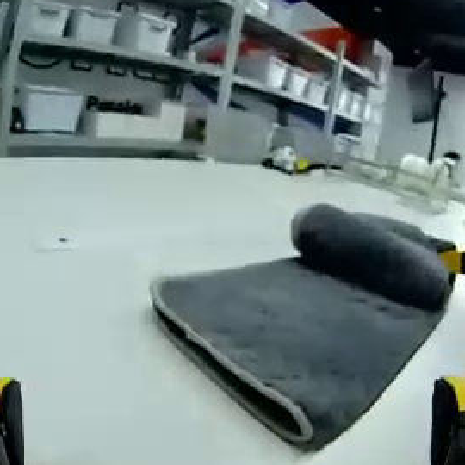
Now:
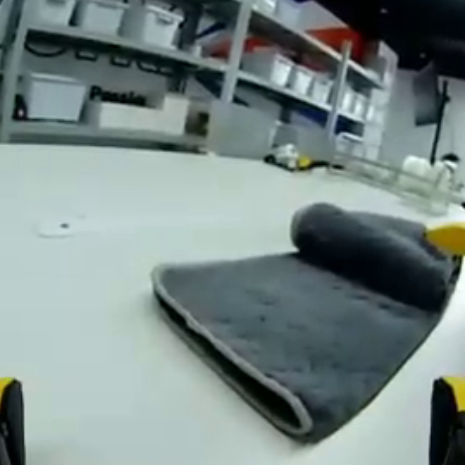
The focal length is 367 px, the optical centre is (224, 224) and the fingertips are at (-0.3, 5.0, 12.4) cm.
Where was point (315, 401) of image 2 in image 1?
[316, 409]
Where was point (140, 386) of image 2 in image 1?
[139, 396]
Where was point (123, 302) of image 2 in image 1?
[122, 313]
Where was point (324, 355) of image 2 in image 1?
[324, 361]
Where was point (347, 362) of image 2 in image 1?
[346, 367]
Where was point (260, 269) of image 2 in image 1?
[260, 276]
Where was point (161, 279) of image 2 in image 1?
[159, 293]
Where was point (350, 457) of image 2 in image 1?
[352, 462]
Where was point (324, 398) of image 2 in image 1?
[325, 405]
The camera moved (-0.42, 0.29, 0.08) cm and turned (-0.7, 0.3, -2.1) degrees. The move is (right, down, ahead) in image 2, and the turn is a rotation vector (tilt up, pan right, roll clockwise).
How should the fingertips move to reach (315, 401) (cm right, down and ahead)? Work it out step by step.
Same point in image 1: (316, 409)
Lens distortion: too large to triangulate
Estimated depth: about 16.4 cm
Right of the camera: about 4.6 cm
Down from the camera: about 8.9 cm
From the fingertips = (right, down, depth) - fingertips = (4.6, 8.9, 16.4) - (-0.3, 5.0, 12.4) = (4.9, 3.9, 4.0) cm
Between the fingers? no
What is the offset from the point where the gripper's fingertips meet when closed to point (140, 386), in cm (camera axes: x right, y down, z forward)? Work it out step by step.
Same point in image 1: (139, 396)
Lens distortion: too large to triangulate
Estimated depth: about 17.0 cm
Right of the camera: about -4.3 cm
Down from the camera: about 8.3 cm
From the fingertips = (right, down, depth) - fingertips = (-4.3, 8.3, 17.0) - (-0.3, 5.0, 12.4) = (-4.0, 3.3, 4.6) cm
Between the fingers? no
